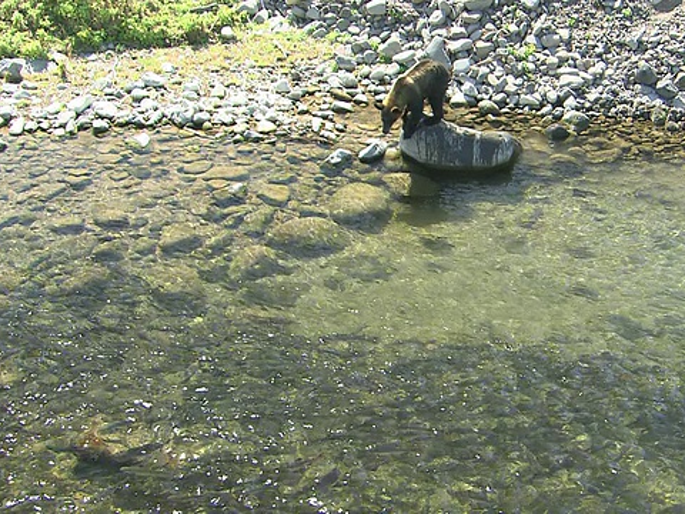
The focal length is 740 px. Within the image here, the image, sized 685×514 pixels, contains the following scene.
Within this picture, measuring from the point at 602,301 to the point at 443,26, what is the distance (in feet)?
27.5

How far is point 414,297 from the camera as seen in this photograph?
365 inches

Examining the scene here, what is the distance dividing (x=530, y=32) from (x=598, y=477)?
35.7 feet

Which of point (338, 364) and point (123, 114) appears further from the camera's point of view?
point (123, 114)

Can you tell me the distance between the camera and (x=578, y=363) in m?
8.26

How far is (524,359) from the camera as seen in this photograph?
829cm

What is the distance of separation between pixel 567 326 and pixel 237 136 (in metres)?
7.02

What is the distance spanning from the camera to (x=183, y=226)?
10737 millimetres

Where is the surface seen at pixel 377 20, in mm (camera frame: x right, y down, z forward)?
(759, -5109, 15975)

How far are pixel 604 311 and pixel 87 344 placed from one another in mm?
6192

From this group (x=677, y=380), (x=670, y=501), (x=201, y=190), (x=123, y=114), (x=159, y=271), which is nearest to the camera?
(x=670, y=501)

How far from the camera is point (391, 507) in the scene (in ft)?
21.8

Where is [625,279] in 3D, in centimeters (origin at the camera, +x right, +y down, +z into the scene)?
(377, 29, 969)

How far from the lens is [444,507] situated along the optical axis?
6645 millimetres

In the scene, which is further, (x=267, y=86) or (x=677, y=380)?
(x=267, y=86)

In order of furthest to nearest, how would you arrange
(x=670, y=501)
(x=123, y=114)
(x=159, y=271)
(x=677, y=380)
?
1. (x=123, y=114)
2. (x=159, y=271)
3. (x=677, y=380)
4. (x=670, y=501)

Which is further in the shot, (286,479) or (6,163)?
(6,163)

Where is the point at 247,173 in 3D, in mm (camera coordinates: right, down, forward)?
(-1549, -1366, 12163)

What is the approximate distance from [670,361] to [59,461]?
21.5 feet

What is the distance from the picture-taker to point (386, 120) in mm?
12247

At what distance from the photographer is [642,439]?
733 centimetres

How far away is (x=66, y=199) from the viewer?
1145 centimetres

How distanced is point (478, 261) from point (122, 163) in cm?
627
